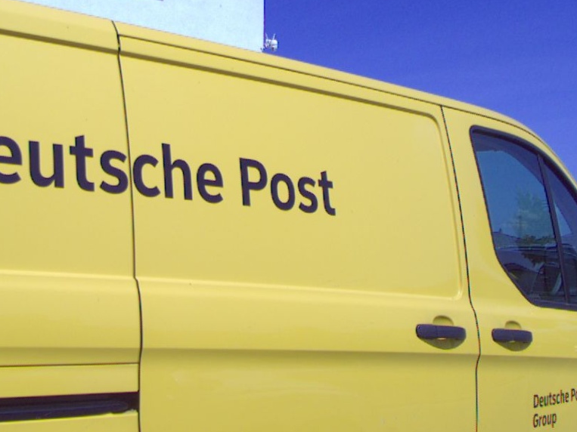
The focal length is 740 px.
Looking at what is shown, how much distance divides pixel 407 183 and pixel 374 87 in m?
0.30

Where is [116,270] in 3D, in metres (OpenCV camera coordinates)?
(-0.38, 0.12, 1.62)

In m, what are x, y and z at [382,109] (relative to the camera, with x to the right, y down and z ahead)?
(0.28, -0.31, 2.38)

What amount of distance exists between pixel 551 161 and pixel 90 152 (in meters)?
2.03

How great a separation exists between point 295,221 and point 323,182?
0.60 ft

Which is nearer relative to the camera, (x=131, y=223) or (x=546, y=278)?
(x=131, y=223)

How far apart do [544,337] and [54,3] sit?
6.66ft

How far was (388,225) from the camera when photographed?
2.28 metres

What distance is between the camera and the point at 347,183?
2.20 m

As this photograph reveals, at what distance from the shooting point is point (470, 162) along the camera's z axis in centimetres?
254

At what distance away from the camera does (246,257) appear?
1808 mm

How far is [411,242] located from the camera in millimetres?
2352

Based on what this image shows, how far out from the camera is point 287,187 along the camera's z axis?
1.94 metres

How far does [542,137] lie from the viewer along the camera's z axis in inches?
116

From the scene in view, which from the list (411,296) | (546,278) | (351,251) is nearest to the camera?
(351,251)

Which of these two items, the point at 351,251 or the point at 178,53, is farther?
the point at 351,251

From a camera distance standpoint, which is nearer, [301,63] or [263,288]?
[263,288]

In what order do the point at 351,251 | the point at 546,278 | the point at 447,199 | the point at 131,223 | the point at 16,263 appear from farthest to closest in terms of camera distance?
the point at 546,278, the point at 447,199, the point at 351,251, the point at 131,223, the point at 16,263

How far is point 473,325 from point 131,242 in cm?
123

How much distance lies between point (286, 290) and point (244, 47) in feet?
2.09

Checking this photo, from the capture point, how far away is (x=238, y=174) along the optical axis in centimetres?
188

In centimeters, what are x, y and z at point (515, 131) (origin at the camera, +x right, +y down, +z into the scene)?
(81, -29, 292)

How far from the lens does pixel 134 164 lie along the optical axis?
4.88ft
